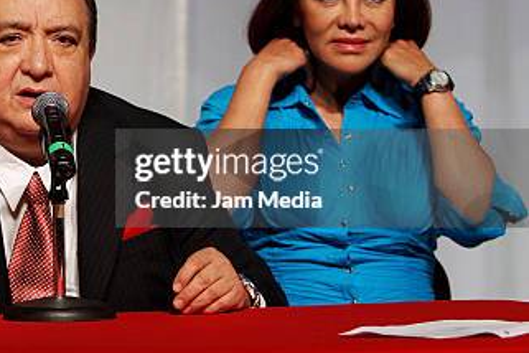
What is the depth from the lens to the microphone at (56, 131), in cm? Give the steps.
Opposite edges: (47, 92), (60, 180)
Physical span across the view ≈ 14.9 cm
Span in pixels = √((60 - 47)² + (180 - 92)²) = 89 px
Focal length ≈ 3230 px
Depth = focal length · physical span / span in pixels = 3230 · 14.9 / 89 = 540.8 cm
